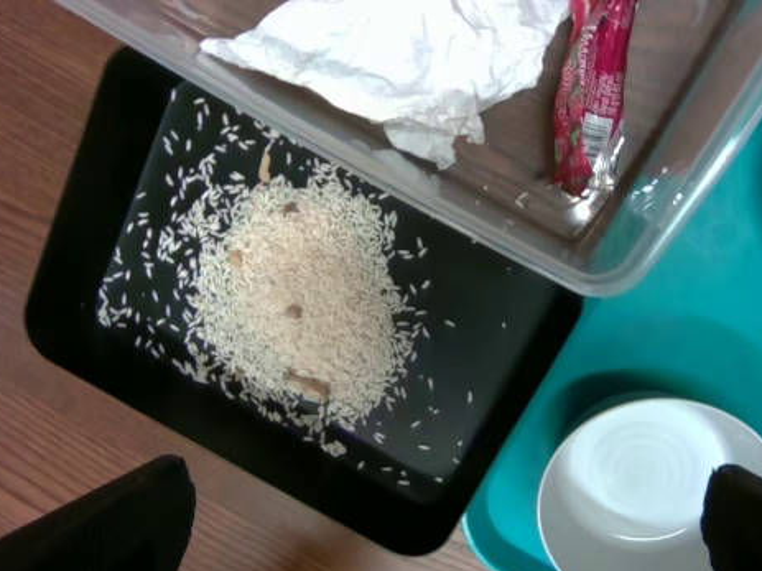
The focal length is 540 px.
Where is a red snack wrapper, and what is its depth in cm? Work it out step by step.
Pixel: (590, 96)
Endpoints: (557, 93), (623, 99)
Apparent size = √((623 - 557)² + (99 - 93)²) = 66 px
True size ≈ 3.0 cm
Depth = focal length · true size / apparent size = 540 · 3.0 / 66 = 24.5 cm
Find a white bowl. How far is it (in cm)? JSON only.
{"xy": [634, 463], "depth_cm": 30.4}
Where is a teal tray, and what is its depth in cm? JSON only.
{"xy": [729, 334], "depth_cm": 29.1}
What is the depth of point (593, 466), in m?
0.307
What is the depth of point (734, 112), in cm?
18.1
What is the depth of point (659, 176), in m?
0.229
